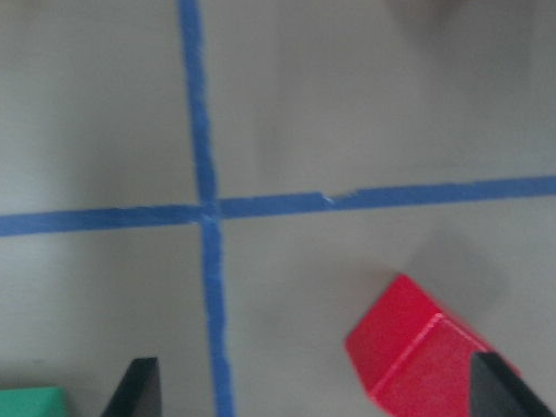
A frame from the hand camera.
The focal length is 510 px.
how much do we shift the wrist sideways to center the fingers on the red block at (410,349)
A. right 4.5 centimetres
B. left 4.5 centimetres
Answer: A
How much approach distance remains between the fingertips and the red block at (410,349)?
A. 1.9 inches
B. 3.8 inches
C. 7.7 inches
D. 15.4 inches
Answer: A
